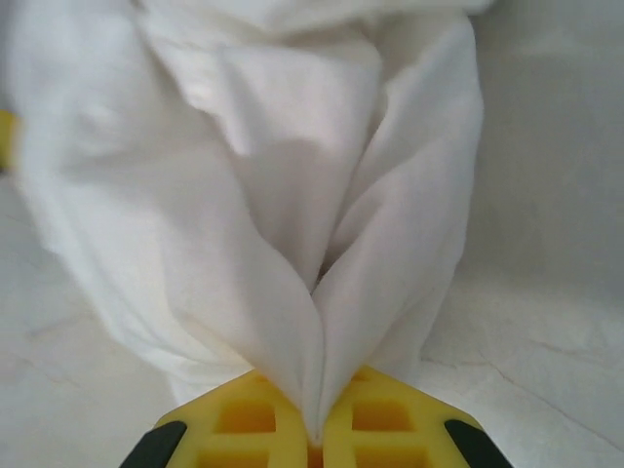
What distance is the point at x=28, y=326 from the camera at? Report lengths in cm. It's roughly 26.3 centimeters from the lens.
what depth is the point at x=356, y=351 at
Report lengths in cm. About 8.0 centimeters.
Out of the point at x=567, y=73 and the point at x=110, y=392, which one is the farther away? The point at x=110, y=392 is the more distant one.
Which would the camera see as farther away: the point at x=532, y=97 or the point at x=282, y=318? The point at x=532, y=97, by depth.
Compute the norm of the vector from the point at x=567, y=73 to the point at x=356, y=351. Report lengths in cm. That's roughly 12.2 centimeters.
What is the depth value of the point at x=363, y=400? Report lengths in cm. I'd say 7.0 centimeters.
